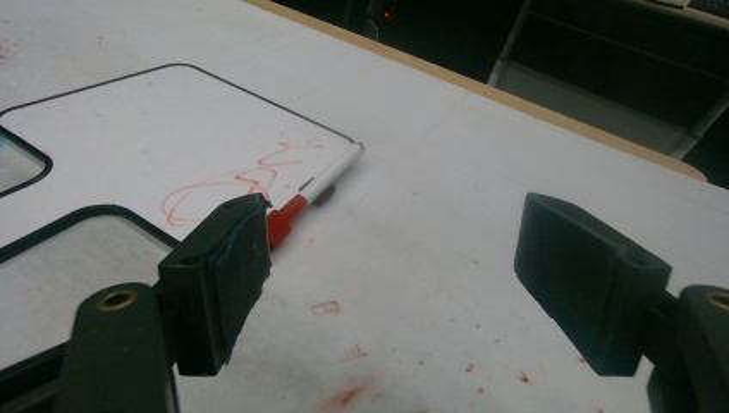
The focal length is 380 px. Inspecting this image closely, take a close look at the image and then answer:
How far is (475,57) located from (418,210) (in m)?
1.629

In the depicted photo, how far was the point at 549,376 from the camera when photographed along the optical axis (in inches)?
7.31

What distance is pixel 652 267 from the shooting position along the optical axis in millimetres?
66

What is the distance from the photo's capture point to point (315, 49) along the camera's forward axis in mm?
453

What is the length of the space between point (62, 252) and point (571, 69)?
1690mm

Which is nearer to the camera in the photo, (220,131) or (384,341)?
(384,341)

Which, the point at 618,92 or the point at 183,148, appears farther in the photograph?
the point at 618,92

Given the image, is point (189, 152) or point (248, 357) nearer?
point (248, 357)

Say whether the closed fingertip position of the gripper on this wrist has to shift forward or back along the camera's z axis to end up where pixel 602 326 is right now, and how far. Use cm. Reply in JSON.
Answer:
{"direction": "back", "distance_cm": 4.1}

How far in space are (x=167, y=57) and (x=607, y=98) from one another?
1592 mm

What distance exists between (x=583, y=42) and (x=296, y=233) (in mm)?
1573

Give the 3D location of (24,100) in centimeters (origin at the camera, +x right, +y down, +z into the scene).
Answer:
(-24.8, -7.7, 27.2)

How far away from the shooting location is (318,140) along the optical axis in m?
0.298

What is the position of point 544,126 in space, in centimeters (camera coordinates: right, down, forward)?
(19.8, -8.7, 40.8)

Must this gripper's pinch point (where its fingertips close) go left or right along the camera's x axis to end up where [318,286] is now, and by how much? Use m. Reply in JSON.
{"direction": "left", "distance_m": 0.033}

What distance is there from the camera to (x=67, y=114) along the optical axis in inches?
10.37

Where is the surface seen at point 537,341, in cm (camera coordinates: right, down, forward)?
(9.3, 7.3, 19.9)

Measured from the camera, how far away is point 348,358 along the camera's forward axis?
173mm

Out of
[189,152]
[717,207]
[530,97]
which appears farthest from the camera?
[530,97]

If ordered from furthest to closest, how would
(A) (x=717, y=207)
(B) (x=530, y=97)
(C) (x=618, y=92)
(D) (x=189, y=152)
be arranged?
(B) (x=530, y=97) > (C) (x=618, y=92) > (A) (x=717, y=207) > (D) (x=189, y=152)

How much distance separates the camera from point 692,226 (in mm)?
318

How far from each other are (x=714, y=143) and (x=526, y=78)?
2.324ft

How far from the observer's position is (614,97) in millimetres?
1427

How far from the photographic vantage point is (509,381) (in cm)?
18.0

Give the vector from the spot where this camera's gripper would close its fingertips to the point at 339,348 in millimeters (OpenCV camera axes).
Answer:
(-20, 61, 64)

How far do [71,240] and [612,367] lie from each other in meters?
0.231

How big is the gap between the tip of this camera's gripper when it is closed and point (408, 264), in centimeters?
11.6
